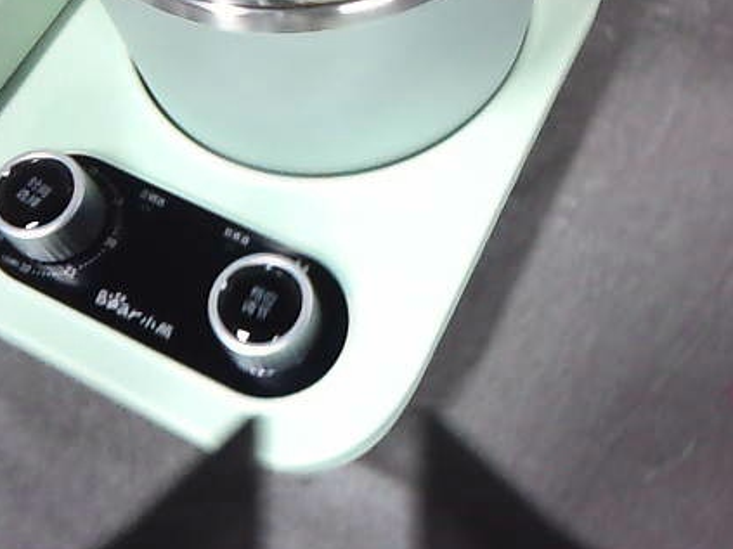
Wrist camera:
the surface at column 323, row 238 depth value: 0.265 metres
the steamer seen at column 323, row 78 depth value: 0.220 metres
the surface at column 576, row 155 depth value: 0.334 metres
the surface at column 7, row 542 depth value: 0.287 metres
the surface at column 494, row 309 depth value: 0.311 metres
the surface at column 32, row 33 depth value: 0.289 metres
